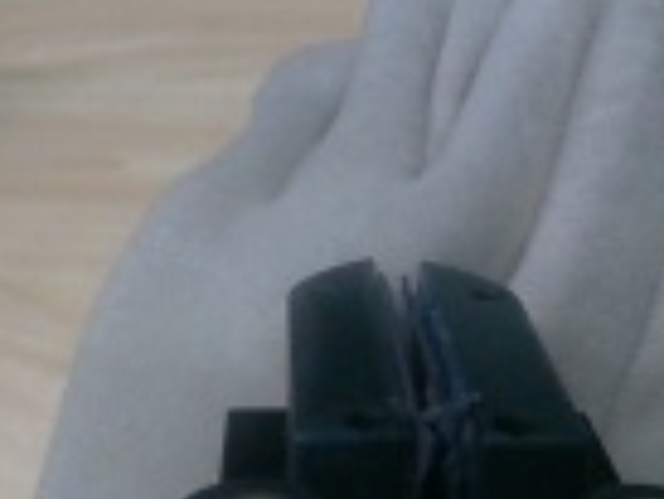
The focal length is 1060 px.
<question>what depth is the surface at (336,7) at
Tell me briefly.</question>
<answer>41.0 centimetres, roughly.</answer>
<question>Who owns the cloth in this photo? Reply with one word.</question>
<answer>Unknown</answer>
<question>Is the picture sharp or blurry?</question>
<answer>Blurry, with little fine detail</answer>
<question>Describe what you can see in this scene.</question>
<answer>A plain grey cloth with several long folds lies across most of the view, on a pale surface that looks like wood. The dark jaws of a gripper reach in from the bottom edge, over the cloth.</answer>
